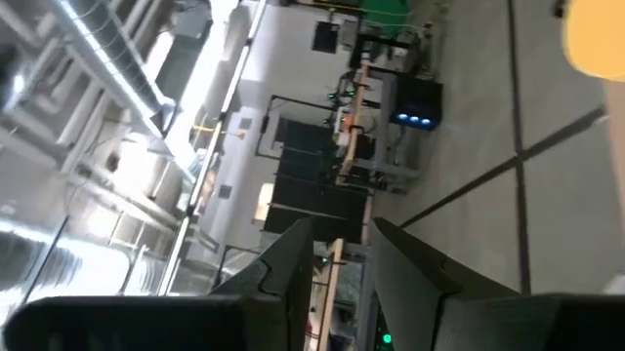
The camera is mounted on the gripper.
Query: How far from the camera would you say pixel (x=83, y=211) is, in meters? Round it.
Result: Approximately 2.58 m
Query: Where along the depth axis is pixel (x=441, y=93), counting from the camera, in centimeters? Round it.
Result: Approximately 324 cm
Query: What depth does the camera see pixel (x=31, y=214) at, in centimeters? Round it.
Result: Approximately 215 cm
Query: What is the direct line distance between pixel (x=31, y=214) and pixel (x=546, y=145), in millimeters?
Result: Approximately 3224 mm
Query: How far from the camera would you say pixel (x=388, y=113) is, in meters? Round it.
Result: Approximately 3.39 m
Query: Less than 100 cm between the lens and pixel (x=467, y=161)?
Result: No
